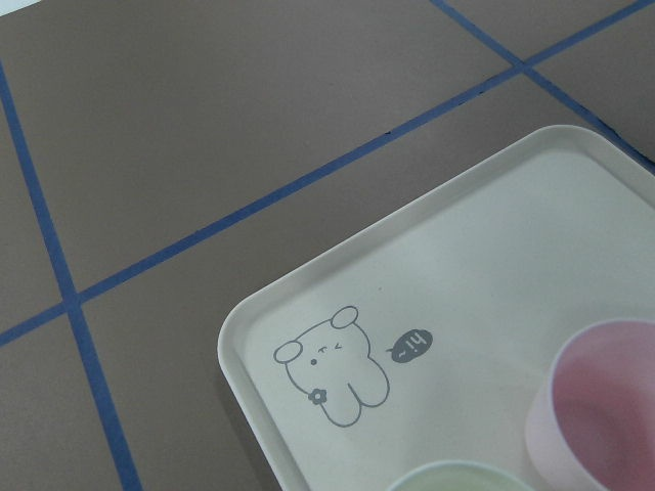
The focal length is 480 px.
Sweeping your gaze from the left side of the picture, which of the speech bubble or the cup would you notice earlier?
the speech bubble
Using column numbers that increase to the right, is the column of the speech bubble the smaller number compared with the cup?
yes
